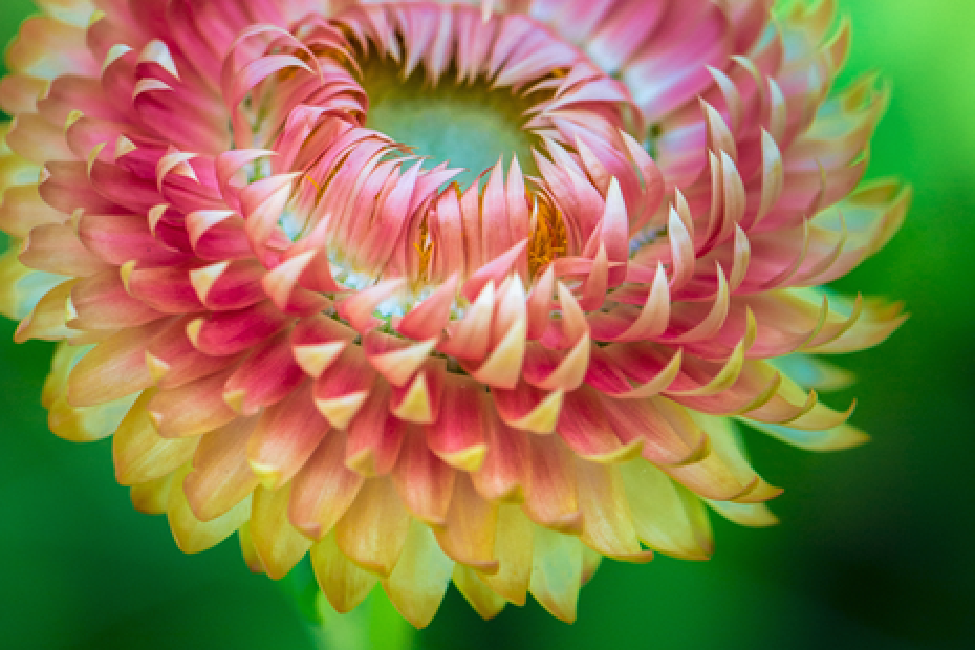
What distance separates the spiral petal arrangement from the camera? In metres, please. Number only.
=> 0.079
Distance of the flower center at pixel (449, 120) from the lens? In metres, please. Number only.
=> 0.092
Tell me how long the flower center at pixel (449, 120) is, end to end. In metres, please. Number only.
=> 0.012
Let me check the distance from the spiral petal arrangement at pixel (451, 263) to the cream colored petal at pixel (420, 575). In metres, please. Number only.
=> 0.017
